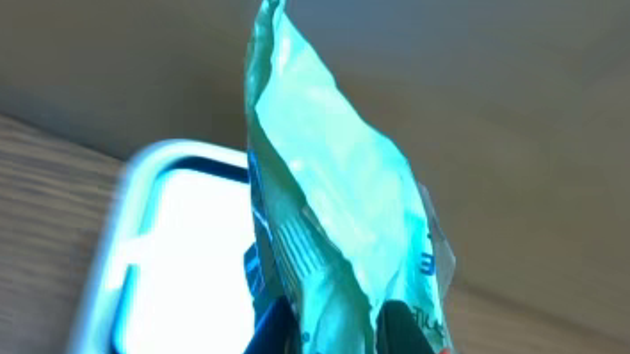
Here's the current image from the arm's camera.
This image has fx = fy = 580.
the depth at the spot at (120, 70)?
Maybe 294 millimetres.
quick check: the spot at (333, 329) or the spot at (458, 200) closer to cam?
Going with the spot at (333, 329).
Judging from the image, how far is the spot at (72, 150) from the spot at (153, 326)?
That's roughly 143 millimetres.
